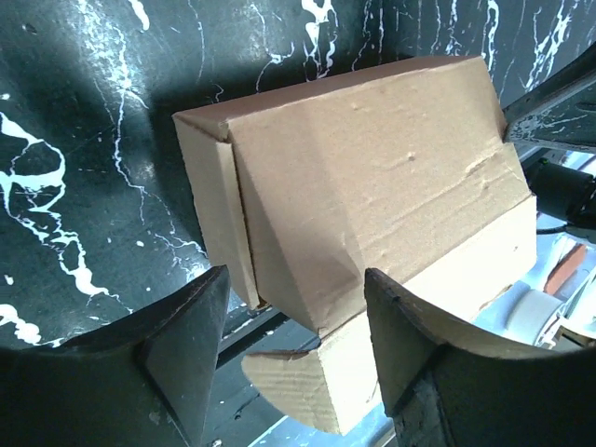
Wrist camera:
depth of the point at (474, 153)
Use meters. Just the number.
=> 0.202
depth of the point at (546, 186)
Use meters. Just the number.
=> 0.442
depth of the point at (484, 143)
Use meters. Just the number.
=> 0.207
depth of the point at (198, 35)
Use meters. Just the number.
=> 0.162
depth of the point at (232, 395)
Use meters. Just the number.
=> 0.288
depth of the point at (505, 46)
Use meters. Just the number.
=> 0.319
